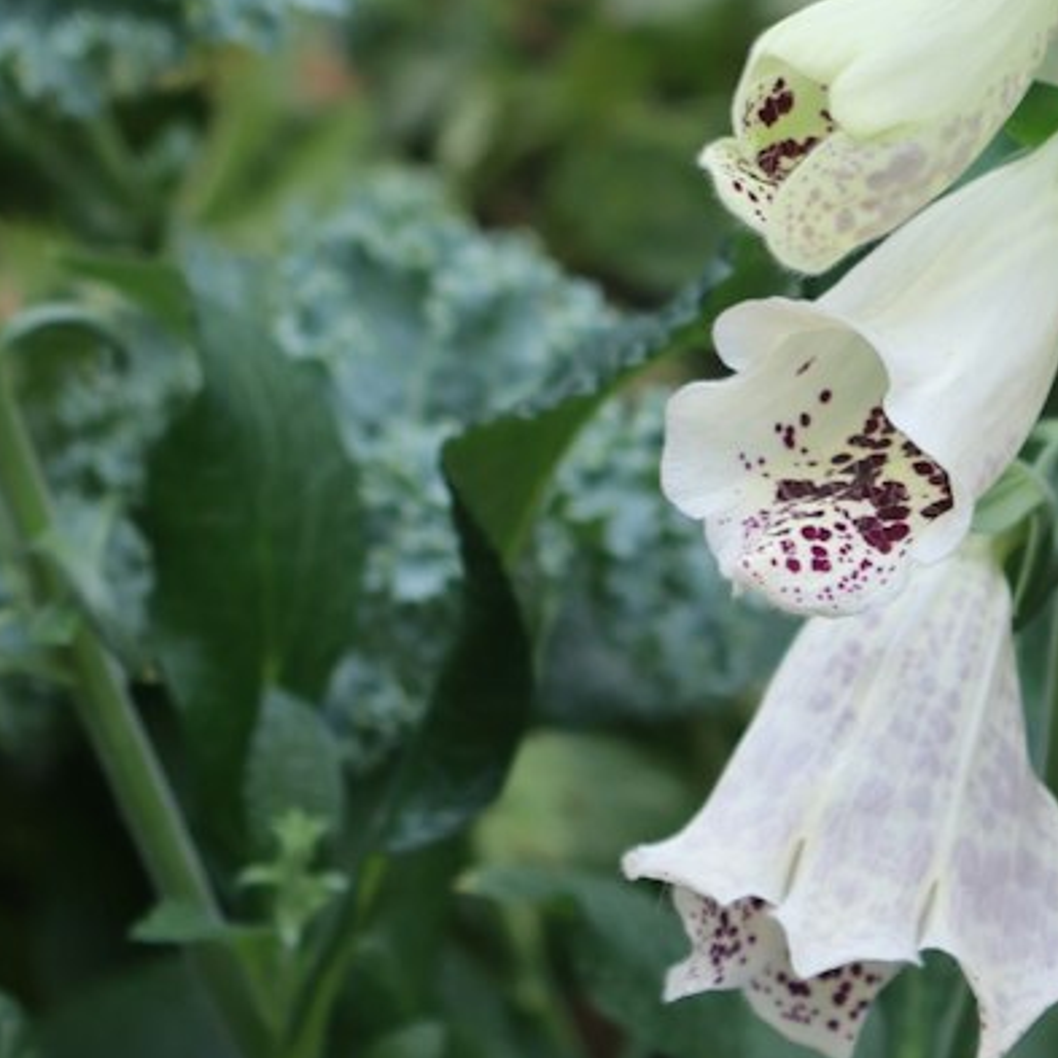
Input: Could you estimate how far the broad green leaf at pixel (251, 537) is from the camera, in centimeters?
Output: ~63.3 cm
